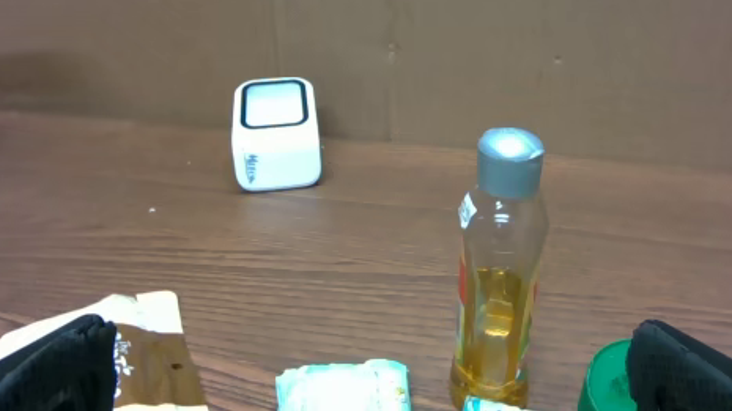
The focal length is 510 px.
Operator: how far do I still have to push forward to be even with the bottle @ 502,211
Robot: 13.7 centimetres
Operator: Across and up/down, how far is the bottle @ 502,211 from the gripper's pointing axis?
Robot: right by 5.5 centimetres, then down by 5.3 centimetres
